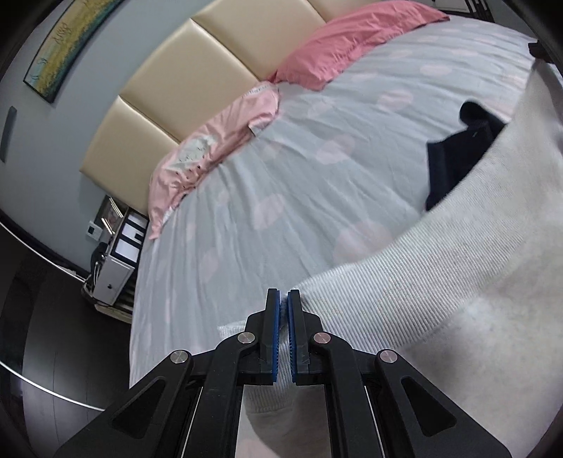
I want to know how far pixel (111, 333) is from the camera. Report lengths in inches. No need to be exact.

41in

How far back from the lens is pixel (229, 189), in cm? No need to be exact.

47cm

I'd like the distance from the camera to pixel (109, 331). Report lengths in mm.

1030mm

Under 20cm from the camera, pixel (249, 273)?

no

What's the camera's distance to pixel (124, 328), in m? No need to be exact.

1.15m

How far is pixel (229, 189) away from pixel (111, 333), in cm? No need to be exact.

143cm

